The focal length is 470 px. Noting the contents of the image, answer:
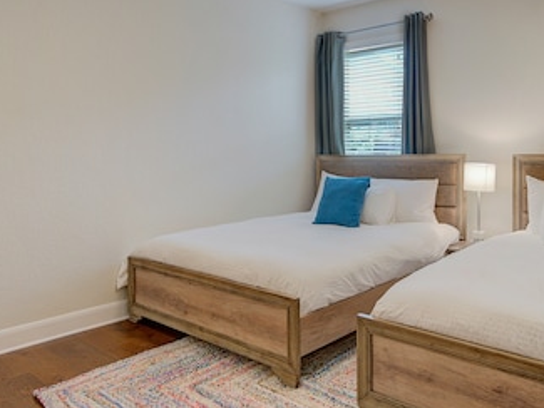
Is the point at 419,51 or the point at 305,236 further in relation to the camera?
the point at 419,51

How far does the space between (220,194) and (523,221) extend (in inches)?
94.8

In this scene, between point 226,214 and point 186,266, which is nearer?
point 186,266

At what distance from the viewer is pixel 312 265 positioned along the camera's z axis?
2.56 meters

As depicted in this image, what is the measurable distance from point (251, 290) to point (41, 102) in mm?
1777

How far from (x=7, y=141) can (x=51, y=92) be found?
397 mm

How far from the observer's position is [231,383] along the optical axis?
8.40ft

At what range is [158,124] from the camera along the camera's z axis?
11.9 feet

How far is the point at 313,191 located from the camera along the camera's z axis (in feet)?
16.3

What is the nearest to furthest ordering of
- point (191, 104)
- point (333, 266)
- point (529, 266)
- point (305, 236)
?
point (529, 266) < point (333, 266) < point (305, 236) < point (191, 104)

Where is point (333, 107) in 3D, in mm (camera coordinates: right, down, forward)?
(635, -981, 4657)

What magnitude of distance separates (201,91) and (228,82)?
30 centimetres

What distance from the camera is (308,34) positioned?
4723 millimetres

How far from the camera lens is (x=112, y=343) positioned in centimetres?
314

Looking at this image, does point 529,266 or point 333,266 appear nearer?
point 529,266

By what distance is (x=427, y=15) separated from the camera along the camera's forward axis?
3.93m

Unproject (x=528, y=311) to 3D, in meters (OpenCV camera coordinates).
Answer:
(0.94, 0.39, 1.71)

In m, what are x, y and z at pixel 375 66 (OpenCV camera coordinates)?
(1.02, -1.35, 4.42)

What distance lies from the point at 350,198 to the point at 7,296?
7.59ft

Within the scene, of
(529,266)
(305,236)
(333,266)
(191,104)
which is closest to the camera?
(529,266)

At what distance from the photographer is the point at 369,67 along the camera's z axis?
447 cm

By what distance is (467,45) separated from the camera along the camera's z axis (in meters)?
3.75

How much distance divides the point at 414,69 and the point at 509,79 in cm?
80
